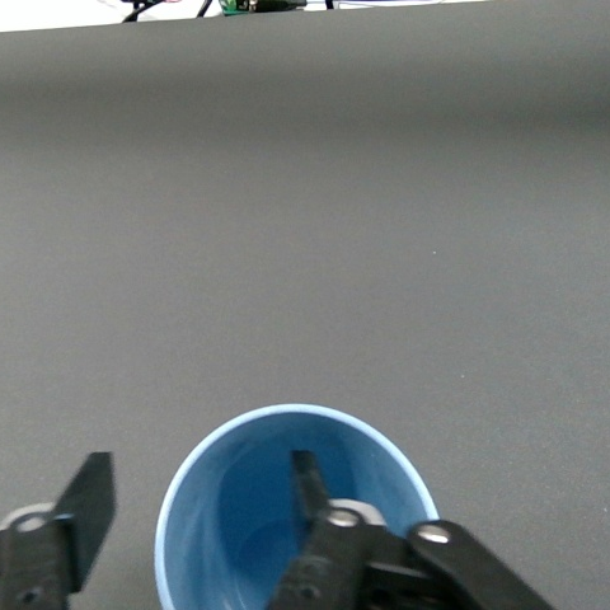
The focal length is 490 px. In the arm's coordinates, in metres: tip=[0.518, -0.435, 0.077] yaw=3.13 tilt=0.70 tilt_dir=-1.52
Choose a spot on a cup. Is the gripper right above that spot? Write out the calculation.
Cup: pixel (224, 533)
Spot straight below the gripper: (201, 496)
Offset right in the image ≈ 0.003 m
Offset up in the image ≈ 0.000 m
Image right, in the arm's axes = (cos(yaw), sin(yaw)) = (cos(3.13), sin(3.13)) = (-1.000, 0.012)
Image up, in the arm's axes = (-sin(yaw), cos(yaw)) = (-0.012, -1.000)
Move = offset right × image right + offset up × image up = 0.003 × (-1.000, 0.012) + 0.000 × (-0.012, -1.000) = (-0.003, 0.000) m
Goal = tip + move = (0.518, -0.435) + (-0.003, 0.000) = (0.515, -0.435) m
Distance to move = √((-0.003)² + 0.000²) = 0.003 m
Lined up (within 0.02 m)? 0.003 < 0.02, so yes
